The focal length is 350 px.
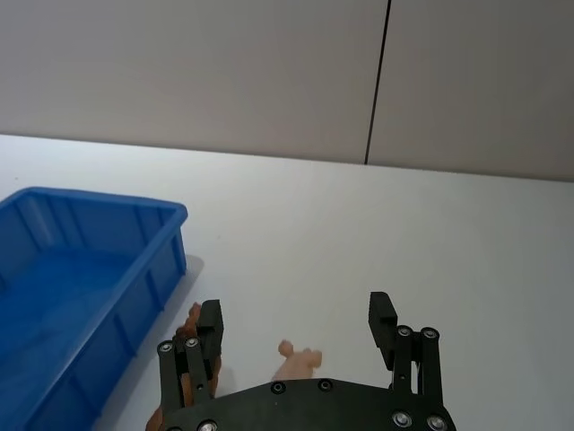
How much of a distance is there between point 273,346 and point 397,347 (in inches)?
6.59

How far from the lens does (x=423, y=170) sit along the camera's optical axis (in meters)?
0.555

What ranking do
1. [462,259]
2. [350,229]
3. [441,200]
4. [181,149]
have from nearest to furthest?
[462,259] → [350,229] → [441,200] → [181,149]

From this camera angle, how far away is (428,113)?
506 mm

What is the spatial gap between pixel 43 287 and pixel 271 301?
0.219 m

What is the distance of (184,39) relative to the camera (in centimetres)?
50.7

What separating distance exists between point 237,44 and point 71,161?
1.054ft

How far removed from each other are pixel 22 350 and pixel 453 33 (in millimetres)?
568

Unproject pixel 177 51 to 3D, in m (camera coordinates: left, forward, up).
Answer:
(0.160, 0.518, 0.243)

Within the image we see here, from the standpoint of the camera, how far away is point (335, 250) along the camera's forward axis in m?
0.392

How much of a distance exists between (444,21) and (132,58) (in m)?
0.443

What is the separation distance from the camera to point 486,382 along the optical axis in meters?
0.266

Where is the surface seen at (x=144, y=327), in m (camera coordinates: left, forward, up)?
(0.117, 0.293, -0.093)

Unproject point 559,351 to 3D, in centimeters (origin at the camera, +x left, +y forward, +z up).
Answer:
(-22.5, 28.7, -11.1)

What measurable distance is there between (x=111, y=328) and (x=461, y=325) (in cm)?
28.4

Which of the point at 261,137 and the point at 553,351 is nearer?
the point at 553,351

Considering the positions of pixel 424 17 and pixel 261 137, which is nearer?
pixel 424 17

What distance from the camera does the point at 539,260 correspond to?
376 mm

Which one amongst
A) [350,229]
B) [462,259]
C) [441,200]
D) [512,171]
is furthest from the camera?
[512,171]

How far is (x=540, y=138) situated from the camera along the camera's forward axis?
0.495 metres

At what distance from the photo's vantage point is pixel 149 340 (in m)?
0.295

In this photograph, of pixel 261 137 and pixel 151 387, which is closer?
pixel 151 387

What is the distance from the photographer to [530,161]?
0.515 m
